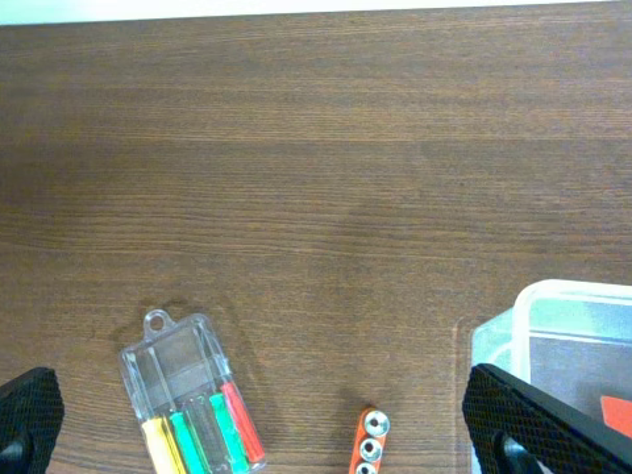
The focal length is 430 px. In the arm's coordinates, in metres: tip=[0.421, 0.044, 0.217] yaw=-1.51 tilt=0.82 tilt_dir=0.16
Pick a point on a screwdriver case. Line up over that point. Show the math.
Screwdriver case: pixel (199, 429)
Spot straight below the gripper: (297, 397)
Error right in the picture ≈ -0.069 m
Error up in the picture ≈ -0.022 m
Picture right, in the arm's axes = (cos(yaw), sin(yaw)) = (cos(-1.51), sin(-1.51)) = (0.061, -0.998)
Picture up, in the arm's axes = (-sin(yaw), cos(yaw)) = (0.998, 0.061)
Move = error right · picture right + error up · picture up = -0.069 · (0.061, -0.998) + (-0.022) · (0.998, 0.061) = (-0.026, 0.068) m
Goal = tip + move = (0.421, 0.044) + (-0.026, 0.068) = (0.395, 0.112) m
Length of the move = √((-0.026)² + 0.068²) = 0.073 m
Lined up to begin with (within 0.02 m)? 0.073 ≥ 0.02, so no
